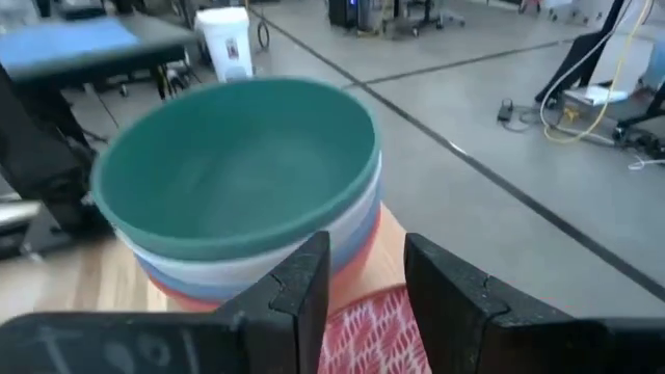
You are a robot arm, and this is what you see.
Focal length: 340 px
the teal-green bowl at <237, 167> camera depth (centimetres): 24.8
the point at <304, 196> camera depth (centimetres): 22.9
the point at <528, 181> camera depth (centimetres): 188.4
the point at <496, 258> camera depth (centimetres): 147.3
